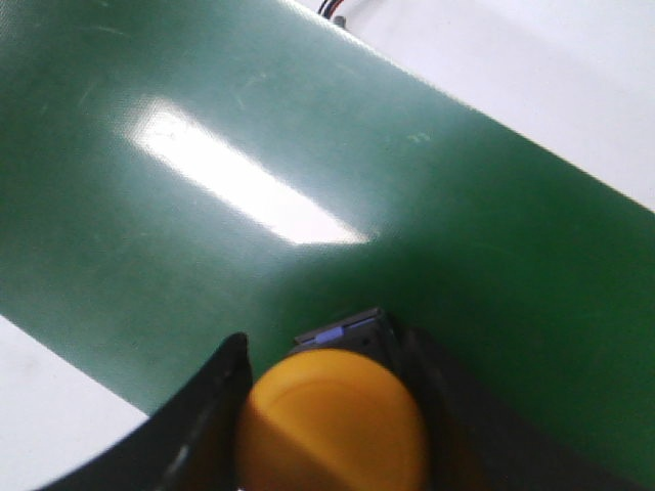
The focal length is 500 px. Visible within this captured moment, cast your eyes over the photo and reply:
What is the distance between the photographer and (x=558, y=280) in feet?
0.558

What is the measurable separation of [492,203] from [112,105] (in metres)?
0.137

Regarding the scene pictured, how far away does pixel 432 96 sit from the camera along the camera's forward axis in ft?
0.575

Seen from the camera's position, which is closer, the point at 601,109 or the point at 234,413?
the point at 234,413

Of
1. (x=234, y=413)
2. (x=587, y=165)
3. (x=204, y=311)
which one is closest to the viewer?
(x=234, y=413)

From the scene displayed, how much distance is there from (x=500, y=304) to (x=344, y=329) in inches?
2.79

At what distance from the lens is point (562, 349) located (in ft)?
0.554

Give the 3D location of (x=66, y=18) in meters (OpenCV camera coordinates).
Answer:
(-0.093, -0.077, 0.183)

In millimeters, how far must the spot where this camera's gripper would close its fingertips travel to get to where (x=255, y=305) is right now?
63

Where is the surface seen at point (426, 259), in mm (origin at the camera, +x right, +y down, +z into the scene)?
(35, 9, 172)

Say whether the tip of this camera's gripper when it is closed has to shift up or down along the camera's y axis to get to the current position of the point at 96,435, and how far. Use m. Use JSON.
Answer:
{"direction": "down", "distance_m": 0.064}

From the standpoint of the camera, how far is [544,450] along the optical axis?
0.226 ft

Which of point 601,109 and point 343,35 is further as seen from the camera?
point 601,109

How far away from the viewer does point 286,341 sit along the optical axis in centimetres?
17.2

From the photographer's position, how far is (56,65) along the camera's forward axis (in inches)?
7.15

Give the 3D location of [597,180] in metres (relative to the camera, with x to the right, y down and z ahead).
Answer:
(0.092, -0.018, 0.172)

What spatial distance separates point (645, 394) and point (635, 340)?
0.059 ft

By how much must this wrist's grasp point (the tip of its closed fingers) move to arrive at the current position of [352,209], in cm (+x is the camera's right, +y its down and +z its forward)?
(0.7, -4.0, 5.8)

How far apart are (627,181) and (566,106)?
0.150 ft

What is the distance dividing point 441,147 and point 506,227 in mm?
35

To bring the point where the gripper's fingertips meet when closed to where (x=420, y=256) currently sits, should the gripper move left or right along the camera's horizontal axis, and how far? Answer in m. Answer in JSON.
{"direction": "right", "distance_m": 0.030}

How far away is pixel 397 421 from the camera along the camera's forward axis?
8.9cm

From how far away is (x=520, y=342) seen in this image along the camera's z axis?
0.169 m

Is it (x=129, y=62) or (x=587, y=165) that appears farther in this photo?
(x=587, y=165)

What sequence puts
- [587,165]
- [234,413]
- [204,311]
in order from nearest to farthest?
1. [234,413]
2. [204,311]
3. [587,165]

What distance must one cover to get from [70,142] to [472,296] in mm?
150

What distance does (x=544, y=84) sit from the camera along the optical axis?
0.248m
